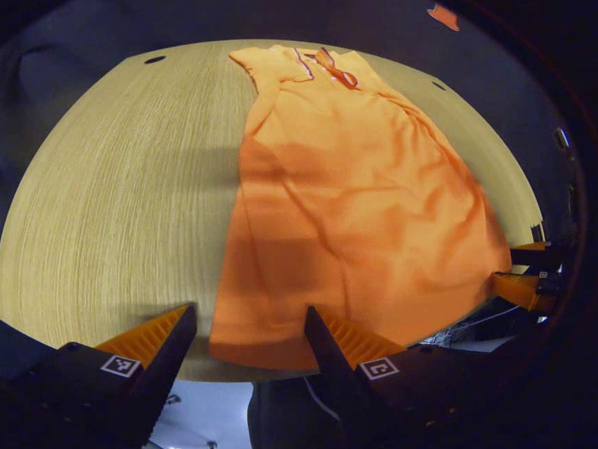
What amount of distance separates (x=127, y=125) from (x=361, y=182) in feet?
0.940

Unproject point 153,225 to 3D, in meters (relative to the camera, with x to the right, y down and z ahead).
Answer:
(-0.117, 0.001, 0.152)

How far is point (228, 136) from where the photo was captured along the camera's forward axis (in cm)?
20.4

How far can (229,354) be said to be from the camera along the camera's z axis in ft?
0.417

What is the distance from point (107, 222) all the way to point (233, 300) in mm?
139

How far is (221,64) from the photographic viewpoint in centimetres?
28.5

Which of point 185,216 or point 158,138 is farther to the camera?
point 158,138

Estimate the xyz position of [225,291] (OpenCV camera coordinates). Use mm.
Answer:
(-50, 55, 145)

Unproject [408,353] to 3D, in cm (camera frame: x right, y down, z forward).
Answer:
(5.7, 6.8, 7.9)

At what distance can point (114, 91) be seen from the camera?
22.2cm

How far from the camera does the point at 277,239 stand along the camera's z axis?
0.164 meters

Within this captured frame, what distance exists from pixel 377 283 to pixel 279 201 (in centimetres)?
10.7

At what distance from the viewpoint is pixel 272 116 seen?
0.221 metres

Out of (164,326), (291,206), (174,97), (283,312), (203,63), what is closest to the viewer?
(164,326)

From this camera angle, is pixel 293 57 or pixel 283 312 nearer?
pixel 283 312

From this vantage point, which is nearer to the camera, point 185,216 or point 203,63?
point 185,216

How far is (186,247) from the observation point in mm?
152

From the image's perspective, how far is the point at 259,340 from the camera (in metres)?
0.135

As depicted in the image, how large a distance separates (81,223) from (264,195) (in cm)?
18.3

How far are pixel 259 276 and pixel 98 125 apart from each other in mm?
320

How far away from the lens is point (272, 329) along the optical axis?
5.52 inches

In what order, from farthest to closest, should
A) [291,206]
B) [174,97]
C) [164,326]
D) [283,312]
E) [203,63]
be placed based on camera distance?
1. [203,63]
2. [174,97]
3. [291,206]
4. [283,312]
5. [164,326]

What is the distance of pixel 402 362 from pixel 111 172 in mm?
289
